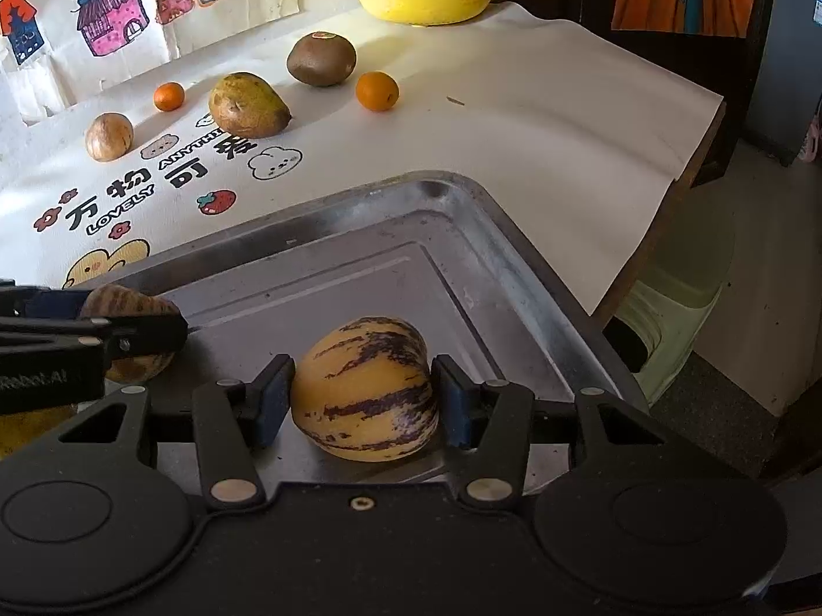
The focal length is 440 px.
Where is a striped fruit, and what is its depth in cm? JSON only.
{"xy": [362, 399], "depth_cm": 11.4}
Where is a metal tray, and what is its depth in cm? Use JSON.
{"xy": [423, 249], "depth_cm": 23.1}
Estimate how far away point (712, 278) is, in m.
0.481
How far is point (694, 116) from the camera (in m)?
0.305
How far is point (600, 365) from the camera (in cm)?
15.2
